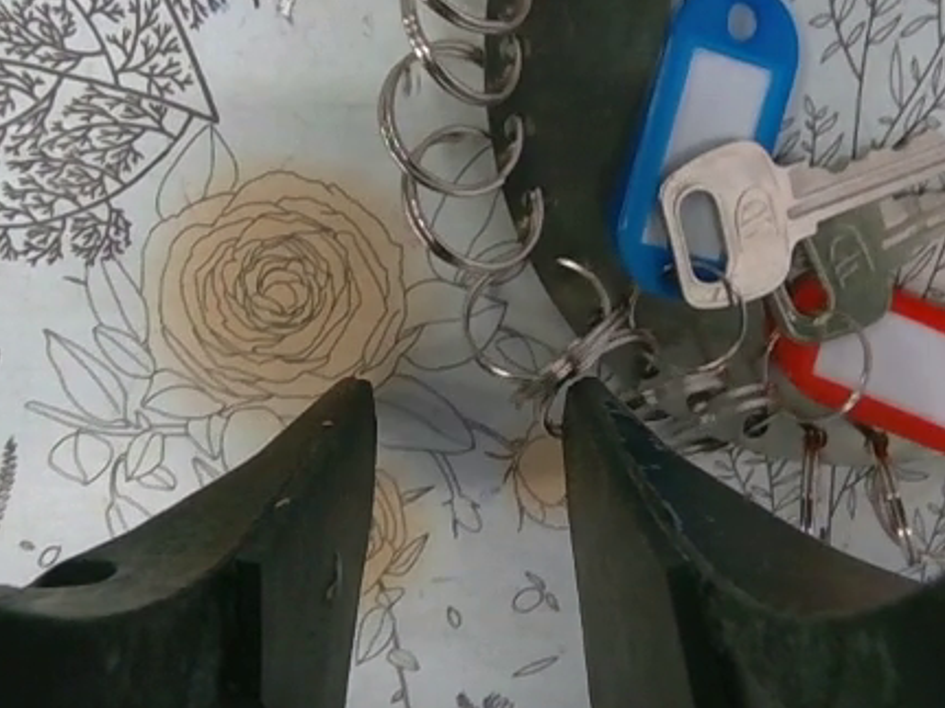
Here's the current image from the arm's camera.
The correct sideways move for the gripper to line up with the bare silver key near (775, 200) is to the right.
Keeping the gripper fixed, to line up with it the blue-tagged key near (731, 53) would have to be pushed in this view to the left.
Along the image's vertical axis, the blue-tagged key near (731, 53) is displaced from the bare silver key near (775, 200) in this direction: up.
